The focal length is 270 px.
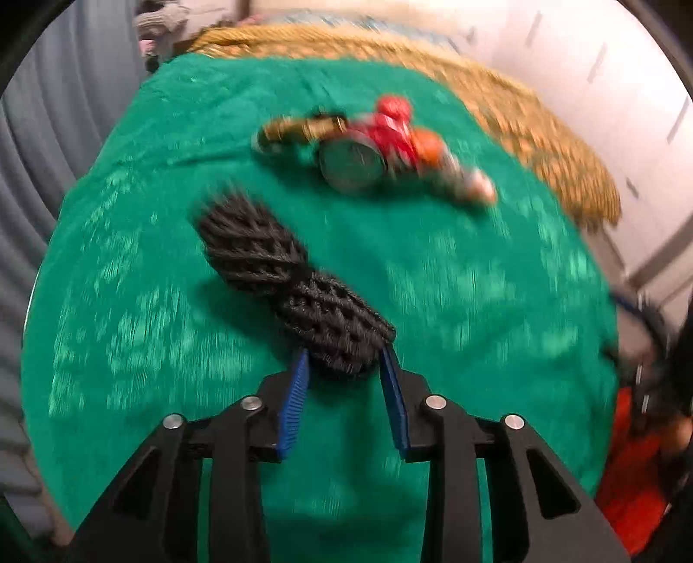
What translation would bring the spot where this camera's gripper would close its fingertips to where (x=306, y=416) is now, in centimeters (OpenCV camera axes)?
(-2.2, 3.4, 0.2)

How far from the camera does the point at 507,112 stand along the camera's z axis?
53.3cm

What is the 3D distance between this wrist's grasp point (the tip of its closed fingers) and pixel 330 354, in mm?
15

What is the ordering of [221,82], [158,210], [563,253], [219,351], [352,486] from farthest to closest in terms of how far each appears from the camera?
[221,82], [563,253], [158,210], [219,351], [352,486]

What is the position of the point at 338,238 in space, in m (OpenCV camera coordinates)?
(-0.006, -0.038, 0.196)

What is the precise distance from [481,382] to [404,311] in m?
0.07

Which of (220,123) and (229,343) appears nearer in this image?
(229,343)

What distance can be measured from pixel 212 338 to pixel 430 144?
226 millimetres

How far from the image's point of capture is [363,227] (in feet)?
0.68

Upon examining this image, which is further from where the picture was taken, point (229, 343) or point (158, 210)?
point (158, 210)

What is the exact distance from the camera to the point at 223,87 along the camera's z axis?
32.7 centimetres

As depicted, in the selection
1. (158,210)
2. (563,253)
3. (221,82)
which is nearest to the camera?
(158,210)

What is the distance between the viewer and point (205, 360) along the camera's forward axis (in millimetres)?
138

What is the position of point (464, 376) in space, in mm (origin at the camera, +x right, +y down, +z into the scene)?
(78, 57, 155)

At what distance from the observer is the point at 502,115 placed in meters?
0.48

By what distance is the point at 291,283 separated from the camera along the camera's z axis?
0.410 ft

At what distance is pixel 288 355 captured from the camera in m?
0.15

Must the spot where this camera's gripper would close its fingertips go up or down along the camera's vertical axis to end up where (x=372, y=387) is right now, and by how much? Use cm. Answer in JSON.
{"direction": "down", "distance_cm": 2.1}

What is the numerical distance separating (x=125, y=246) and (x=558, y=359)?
1.250ft

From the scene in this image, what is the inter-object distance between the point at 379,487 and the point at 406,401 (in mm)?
82

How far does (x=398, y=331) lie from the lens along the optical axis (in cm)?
16.5

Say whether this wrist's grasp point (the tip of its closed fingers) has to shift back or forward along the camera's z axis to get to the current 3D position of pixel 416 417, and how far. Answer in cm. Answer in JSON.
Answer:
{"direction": "back", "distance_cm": 5.8}

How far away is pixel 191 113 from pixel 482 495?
20.58 inches

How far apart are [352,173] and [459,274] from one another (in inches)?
4.70

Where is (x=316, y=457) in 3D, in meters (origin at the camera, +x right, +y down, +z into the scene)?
(-0.016, 0.090, 0.122)

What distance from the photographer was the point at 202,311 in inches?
5.97

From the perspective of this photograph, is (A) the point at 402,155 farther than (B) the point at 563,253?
No
